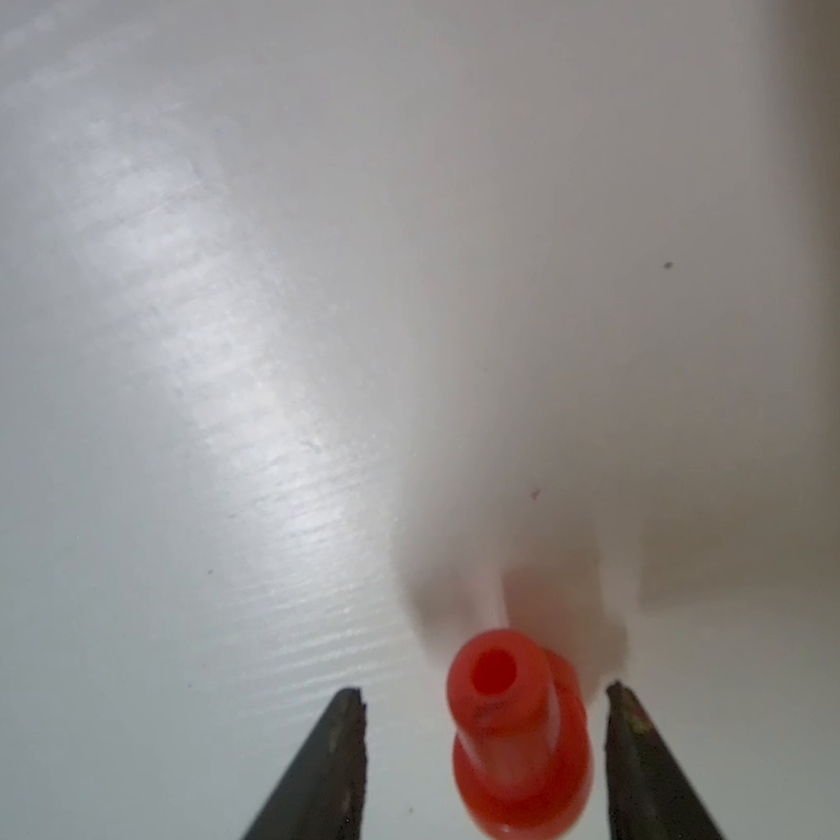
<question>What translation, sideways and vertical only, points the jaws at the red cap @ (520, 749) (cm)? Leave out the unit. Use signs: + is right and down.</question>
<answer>0.5, 0.0</answer>
